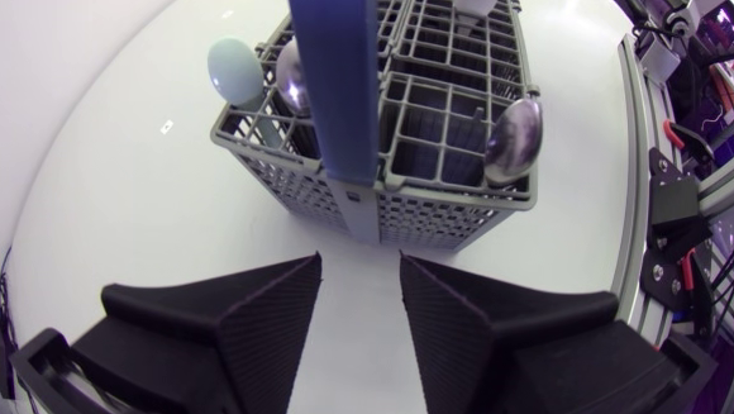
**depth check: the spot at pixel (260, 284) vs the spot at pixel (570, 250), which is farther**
spot at pixel (570, 250)

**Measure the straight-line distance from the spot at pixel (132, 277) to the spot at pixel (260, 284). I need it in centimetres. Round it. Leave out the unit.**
27

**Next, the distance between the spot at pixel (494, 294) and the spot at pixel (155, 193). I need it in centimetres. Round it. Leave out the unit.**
32

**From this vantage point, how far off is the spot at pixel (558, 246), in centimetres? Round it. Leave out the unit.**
21

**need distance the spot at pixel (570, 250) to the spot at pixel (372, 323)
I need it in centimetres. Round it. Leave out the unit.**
18

